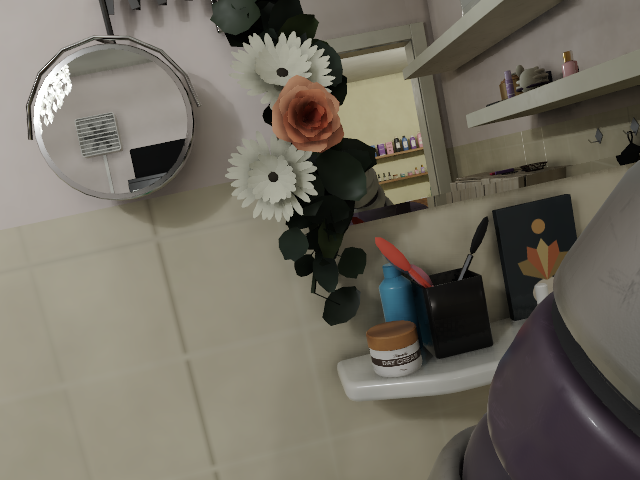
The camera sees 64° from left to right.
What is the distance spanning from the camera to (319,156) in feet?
1.773

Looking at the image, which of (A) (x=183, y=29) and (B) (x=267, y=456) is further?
(B) (x=267, y=456)

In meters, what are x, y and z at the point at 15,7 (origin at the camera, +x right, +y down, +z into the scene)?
(-0.343, -0.262, 0.572)

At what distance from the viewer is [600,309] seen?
129 mm

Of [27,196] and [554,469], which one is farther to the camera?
[27,196]

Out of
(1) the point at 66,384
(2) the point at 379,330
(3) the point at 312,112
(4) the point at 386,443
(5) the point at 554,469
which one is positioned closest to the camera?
(5) the point at 554,469

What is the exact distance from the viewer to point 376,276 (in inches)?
25.40

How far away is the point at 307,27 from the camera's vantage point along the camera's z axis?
0.540 m

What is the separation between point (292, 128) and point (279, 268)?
209 mm

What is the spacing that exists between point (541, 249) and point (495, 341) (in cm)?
13.9

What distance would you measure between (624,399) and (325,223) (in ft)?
1.441

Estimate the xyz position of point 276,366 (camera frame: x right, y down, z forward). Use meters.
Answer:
(-0.055, 0.160, 0.643)

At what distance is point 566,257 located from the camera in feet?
0.511

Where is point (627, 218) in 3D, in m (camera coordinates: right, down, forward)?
(0.077, -0.005, 0.128)

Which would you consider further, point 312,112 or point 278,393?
point 278,393

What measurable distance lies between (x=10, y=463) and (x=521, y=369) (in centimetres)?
68.0

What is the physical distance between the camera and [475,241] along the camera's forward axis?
60.1 cm

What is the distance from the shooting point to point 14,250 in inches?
23.51

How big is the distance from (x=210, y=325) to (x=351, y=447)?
0.244 meters

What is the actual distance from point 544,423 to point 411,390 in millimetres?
420

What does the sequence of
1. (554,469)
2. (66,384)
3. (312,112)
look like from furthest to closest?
(66,384) > (312,112) > (554,469)

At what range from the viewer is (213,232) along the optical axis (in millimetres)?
619

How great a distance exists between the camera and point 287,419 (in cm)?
65.1
